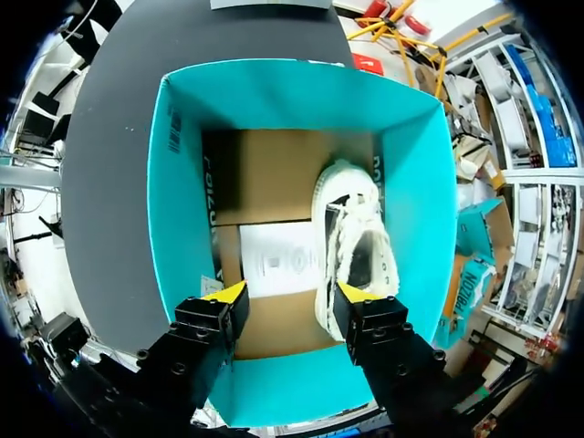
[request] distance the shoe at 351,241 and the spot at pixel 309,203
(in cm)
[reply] ~9.7 centimetres
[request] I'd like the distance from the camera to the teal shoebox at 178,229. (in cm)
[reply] ~14.6 centimetres
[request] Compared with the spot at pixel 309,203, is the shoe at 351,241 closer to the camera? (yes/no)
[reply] yes
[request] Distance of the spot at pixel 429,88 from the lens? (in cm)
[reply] ~110.0 centimetres
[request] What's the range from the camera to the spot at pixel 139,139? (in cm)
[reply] ~22.7 centimetres
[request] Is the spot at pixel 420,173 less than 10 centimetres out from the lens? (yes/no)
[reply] no
